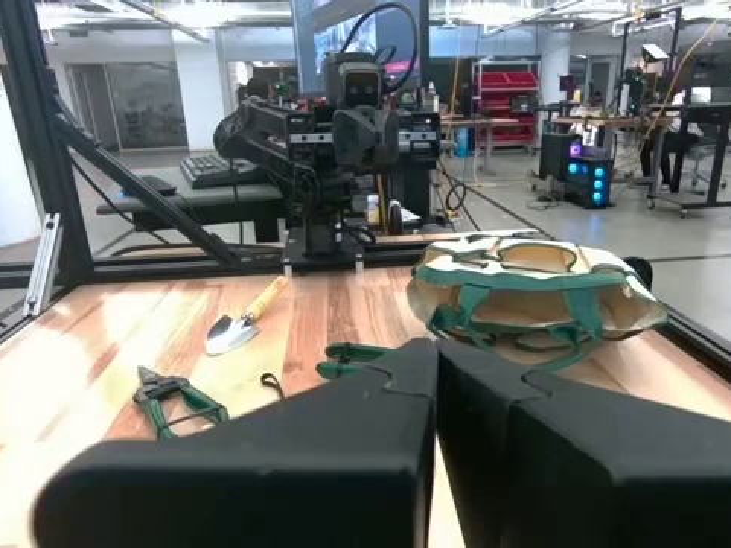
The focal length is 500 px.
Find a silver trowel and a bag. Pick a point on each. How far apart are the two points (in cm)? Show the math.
Silver trowel: pixel (232, 332), depth ~ 54.4 cm
Bag: pixel (533, 297), depth ~ 46.8 cm
Offset across the image ~ 31.3 cm
Depth offset = 54.4 - 46.8 = 7.6 cm
Total distance = sqrt(offset across the image**2 + depth offset**2) = sqrt(31.3**2 + 7.6**2) = 32.2 cm
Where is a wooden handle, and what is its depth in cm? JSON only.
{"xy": [256, 309], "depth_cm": 58.8}
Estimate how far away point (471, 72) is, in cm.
491.9
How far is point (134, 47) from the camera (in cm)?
434.9
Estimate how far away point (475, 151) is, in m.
5.202
